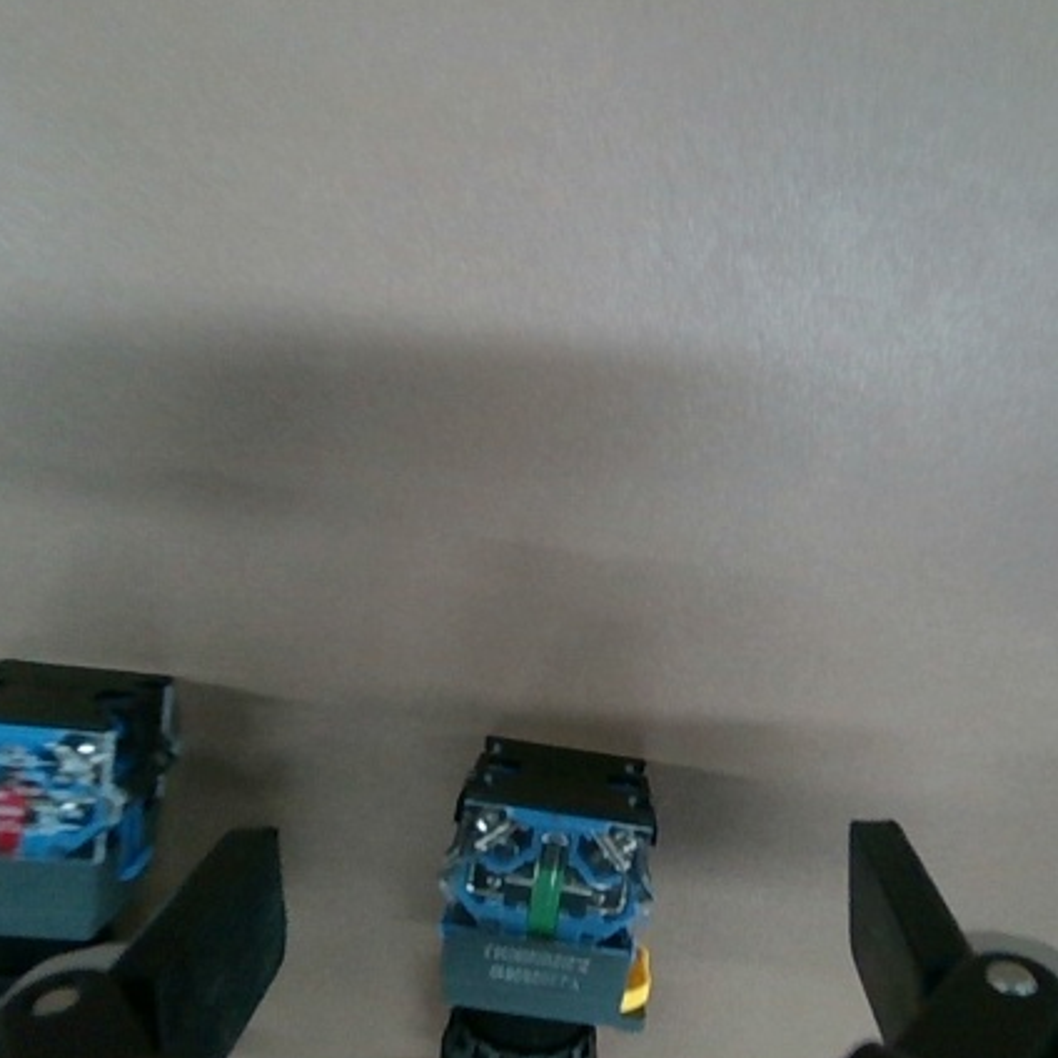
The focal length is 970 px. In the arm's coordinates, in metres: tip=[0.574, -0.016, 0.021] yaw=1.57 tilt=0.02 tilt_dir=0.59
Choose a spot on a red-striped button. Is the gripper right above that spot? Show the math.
Red-striped button: pixel (16, 814)
Where the gripper would land: (567, 825)
Error right in the image ≈ -0.093 m
Error up in the image ≈ 0.006 m
Image right, in the arm's axes = (cos(yaw), sin(yaw)) = (cos(1.57), sin(1.57)) = (0.001, 1.000)
Image up, in the arm's axes = (-sin(yaw), cos(yaw)) = (-1.000, 0.001)
Move = error right × image right + error up × image up = -0.093 × (0.001, 1.000) + 0.006 × (-1.000, 0.001) = (-0.006, -0.093) m
New position = tip + move = (0.574, -0.016) + (-0.006, -0.093) = (0.568, -0.109) m
Length of the move = √((-0.006)² + (-0.093)²) = 0.093 m
Lined up (within 0.02 m)? 0.093 ≥ 0.02, so no
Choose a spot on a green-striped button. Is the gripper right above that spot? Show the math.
Green-striped button: pixel (550, 897)
Where the gripper would land: (567, 825)
Error right in the image ≈ -0.003 m
Error up in the image ≈ -0.013 m
Image right, in the arm's axes = (cos(yaw), sin(yaw)) = (cos(1.57), sin(1.57)) = (0.001, 1.000)
Image up, in the arm's axes = (-sin(yaw), cos(yaw)) = (-1.000, 0.001)
Move = error right × image right + error up × image up = -0.003 × (0.001, 1.000) + (-0.013) × (-1.000, 0.001) = (0.013, -0.003) m
New position = tip + move = (0.574, -0.016) + (0.013, -0.003) = (0.587, -0.019) m
Length of the move = √(0.013² + (-0.003)²) = 0.013 m
Lined up (within 0.02 m)? 0.013 < 0.02, so yes
